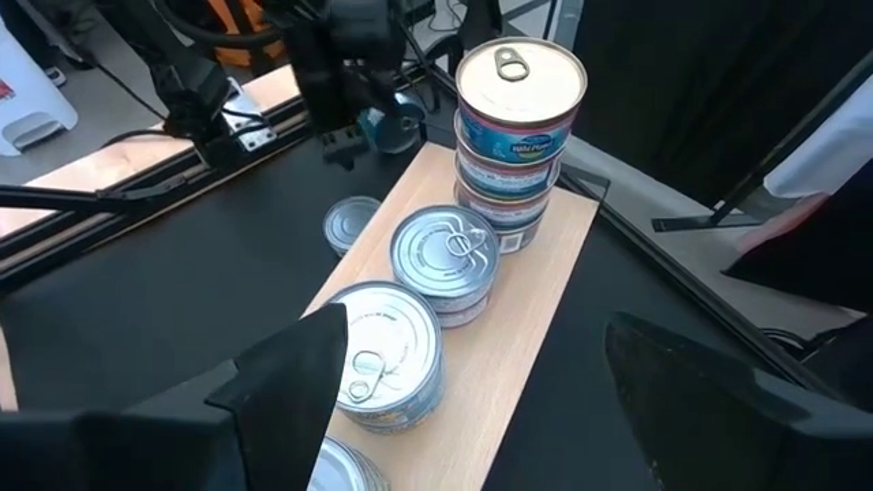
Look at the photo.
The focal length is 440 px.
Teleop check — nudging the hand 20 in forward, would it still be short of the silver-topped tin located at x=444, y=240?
Nope

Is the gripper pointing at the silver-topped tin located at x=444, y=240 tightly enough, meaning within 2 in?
Nope

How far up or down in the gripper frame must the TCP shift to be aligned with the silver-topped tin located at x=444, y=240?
2.5 in down

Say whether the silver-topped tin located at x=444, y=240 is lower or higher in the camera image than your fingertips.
Higher

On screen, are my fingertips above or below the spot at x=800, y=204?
Below

